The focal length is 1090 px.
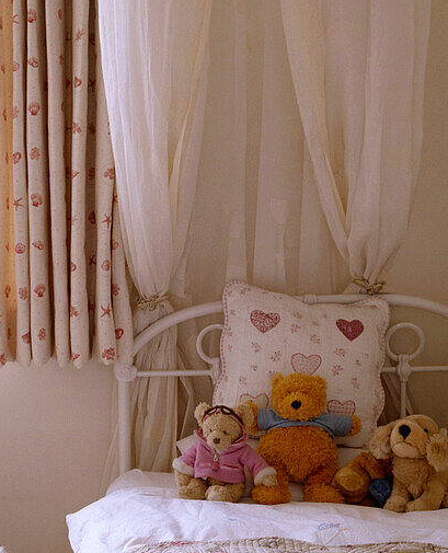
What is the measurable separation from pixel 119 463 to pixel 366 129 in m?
0.98

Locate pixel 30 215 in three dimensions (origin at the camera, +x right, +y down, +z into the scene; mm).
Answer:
(-445, -141, 2490)

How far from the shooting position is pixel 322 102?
2553mm

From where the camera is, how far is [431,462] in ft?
7.57

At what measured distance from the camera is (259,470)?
7.77ft

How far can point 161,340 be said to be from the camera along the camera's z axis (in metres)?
2.64

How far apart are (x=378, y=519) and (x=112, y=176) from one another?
96 centimetres

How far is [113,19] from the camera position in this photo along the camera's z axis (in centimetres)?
242

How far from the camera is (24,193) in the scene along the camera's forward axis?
8.17 ft

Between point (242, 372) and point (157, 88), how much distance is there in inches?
26.3

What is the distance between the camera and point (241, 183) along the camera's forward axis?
2.64 metres

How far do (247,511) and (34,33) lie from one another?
1164mm

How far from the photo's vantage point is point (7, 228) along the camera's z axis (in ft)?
8.45

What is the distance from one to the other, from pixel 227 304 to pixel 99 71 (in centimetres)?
62

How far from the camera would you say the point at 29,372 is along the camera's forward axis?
2652 mm

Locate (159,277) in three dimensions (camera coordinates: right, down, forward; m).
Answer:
(-0.15, 0.00, 2.56)

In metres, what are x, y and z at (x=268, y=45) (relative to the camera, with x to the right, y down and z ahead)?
(0.11, -0.55, 2.63)

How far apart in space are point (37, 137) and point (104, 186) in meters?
0.19
